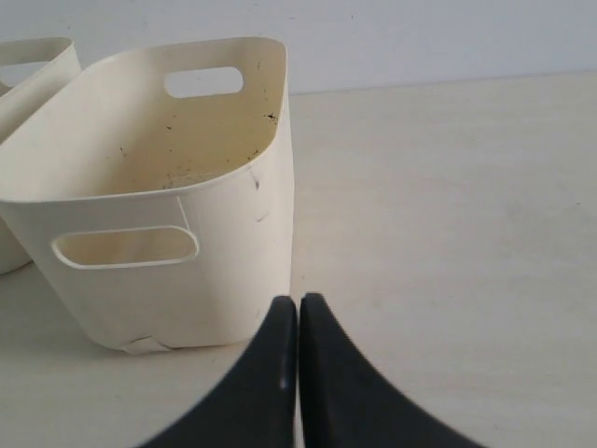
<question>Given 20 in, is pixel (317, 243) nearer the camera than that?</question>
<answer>Yes.</answer>
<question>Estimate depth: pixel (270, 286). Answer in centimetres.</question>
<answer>Roughly 30.6 cm.</answer>
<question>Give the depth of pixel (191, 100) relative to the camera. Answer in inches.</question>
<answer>Roughly 18.8 in.</answer>
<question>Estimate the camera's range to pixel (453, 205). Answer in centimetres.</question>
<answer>Roughly 41.7 cm.</answer>
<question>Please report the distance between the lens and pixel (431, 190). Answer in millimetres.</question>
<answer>Roughly 439 mm.</answer>
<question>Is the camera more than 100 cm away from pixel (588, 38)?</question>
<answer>No.</answer>
